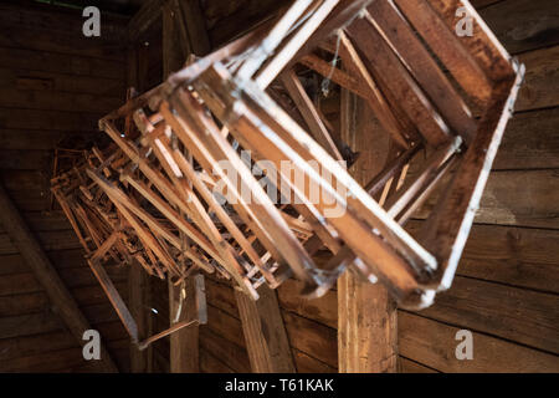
### distance from camera to the vertical wooden support located at x=134, y=269? In feet, please.
8.8

### If you stretched a string from the vertical wooden support located at x=134, y=269 straight to the wooden plank located at x=354, y=292, how long would it be? In feet, please.
4.8

